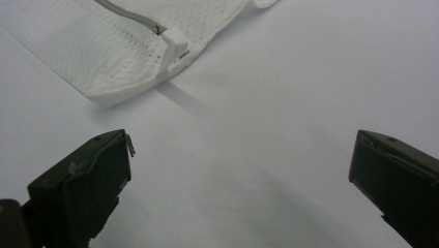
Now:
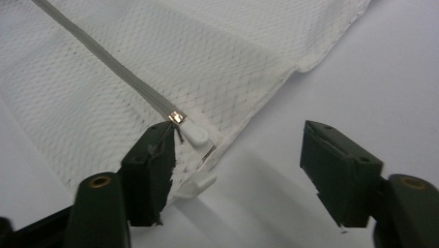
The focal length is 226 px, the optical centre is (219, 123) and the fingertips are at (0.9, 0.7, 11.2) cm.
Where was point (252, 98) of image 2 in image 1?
[218, 18]
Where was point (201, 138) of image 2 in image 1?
[179, 40]
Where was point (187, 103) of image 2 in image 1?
[168, 21]
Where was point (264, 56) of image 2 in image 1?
out of view
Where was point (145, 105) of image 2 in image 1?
[133, 24]
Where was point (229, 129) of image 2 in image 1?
[200, 41]
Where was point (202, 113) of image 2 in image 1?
[179, 29]
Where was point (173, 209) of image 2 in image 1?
[154, 91]
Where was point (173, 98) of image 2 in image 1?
[156, 18]
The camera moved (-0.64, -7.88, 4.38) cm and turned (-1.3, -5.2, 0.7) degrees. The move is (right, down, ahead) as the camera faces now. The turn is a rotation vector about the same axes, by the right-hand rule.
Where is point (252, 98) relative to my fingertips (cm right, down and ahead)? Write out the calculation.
In image 1: (218, 18)
Lens distortion: small
Corrected for the turn = (218, 18) rotated by (1.3, 5.2, -0.7) degrees = (237, 11)
Shift in y = 11 - 98 = -87 px
Pixels from centre = 11 - 123 = -112 px
Depth = (focal length · move down - pixels from centre · move ahead) / shift = (226 · (-7.88) - (-112) · 4.38) / (-87) = (-1780.88 - (-490.56)) / (-87) = -1290.32 / (-87) = 14.8 cm
Right of the camera = (x - centre x) · depth / focal length = (252 - 219) · 14.8 / 226 = 2.2 cm
Down from the camera = (y - centre y) · depth / focal length = (98 - 123) · 14.8 / 226 = -1.6 cm
Offset = (right, down, depth) - fingertips = (2.2, -1.6, 14.8) - (0.9, 0.7, 11.2) = (1.3, -2.3, 3.6) cm
Between the fingers? no
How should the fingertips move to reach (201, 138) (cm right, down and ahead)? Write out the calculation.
In image 1: (179, 40)
Lens distortion: small
Corrected for the turn = (179, 40) rotated by (1.3, 5.2, -0.7) degrees = (199, 36)
Shift in y = 36 - 138 = -102 px
Pixels from centre = 36 - 123 = -87 px
Depth = (focal length · move down - pixels from centre · move ahead) / shift = (226 · (-7.88) - (-87) · 4.38) / (-102) = (-1780.88 - (-381.06)) / (-102) = -1399.82 / (-102) = 13.7 cm
Right of the camera = (x - centre x) · depth / focal length = (201 - 219) · 13.7 / 226 = -1.1 cm
Down from the camera = (y - centre y) · depth / focal length = (138 - 123) · 13.7 / 226 = 0.9 cm
Offset = (right, down, depth) - fingertips = (-1.1, 0.9, 13.7) - (0.9, 0.7, 11.2) = (-2.0, 0.2, 2.5) cm
Between the fingers? no
